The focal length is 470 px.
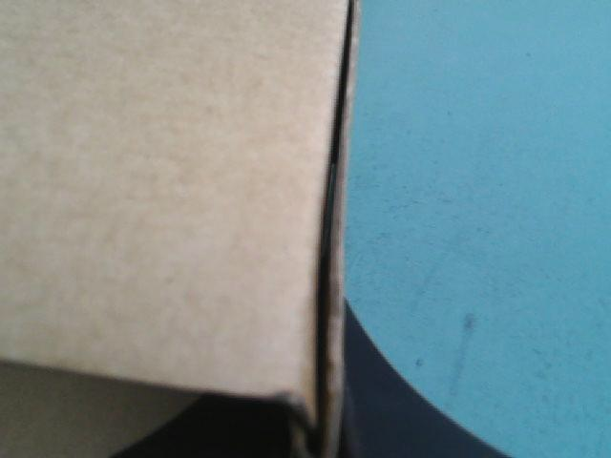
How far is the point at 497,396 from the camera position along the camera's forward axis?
0.256 metres

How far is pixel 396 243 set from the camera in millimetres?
289

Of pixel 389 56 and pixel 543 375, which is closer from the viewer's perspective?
pixel 543 375

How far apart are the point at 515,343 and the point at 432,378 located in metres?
0.053

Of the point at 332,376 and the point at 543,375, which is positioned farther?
the point at 543,375

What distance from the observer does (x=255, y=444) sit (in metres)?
0.062

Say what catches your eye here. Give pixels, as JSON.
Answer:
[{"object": "board", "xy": [162, 192]}]

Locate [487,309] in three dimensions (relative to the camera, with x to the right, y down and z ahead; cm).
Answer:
(10.6, 6.0, 27.6)

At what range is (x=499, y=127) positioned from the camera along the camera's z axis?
33.3 cm

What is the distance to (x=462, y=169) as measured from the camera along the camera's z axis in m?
0.316

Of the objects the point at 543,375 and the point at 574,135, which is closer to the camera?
the point at 543,375

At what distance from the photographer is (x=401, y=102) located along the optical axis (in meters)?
0.337

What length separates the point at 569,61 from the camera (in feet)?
1.195

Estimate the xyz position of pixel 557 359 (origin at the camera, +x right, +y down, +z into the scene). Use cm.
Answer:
(14.1, 8.5, 26.6)

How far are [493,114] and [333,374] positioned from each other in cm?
29.9

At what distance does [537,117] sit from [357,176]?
0.142 m

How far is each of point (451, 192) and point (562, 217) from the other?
7.2 cm

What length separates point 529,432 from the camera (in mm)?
249
